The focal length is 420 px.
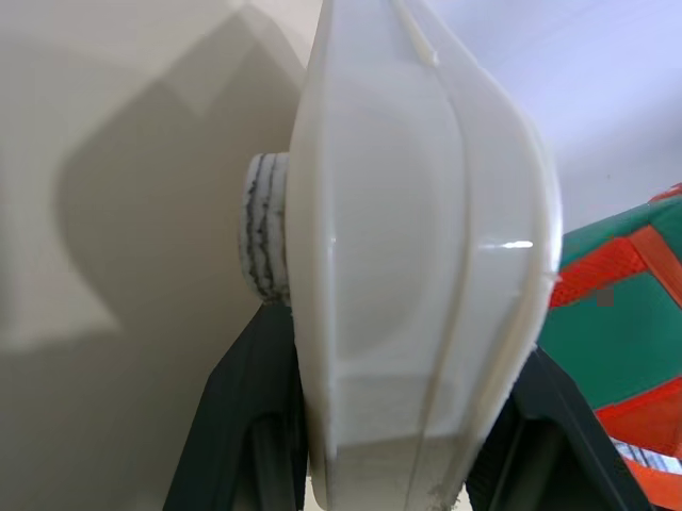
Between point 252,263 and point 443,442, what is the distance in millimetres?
39

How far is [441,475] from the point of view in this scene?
2.58 inches

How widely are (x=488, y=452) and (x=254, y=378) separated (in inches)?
1.48

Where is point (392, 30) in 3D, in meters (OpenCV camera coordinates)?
(0.009, -0.038, 0.070)

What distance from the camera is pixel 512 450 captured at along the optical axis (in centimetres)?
6.1

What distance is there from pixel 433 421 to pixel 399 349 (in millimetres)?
12

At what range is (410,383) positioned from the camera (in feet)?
0.19

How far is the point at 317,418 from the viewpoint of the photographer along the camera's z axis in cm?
6.2

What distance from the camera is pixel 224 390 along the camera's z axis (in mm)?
61

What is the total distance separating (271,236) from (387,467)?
0.04 metres

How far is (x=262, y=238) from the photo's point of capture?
0.204 feet

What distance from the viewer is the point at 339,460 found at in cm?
6.4

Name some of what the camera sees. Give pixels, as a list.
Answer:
- box [416, 245]

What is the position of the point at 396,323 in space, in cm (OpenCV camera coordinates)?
(0.7, 0.9, 5.6)

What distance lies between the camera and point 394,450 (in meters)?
0.06
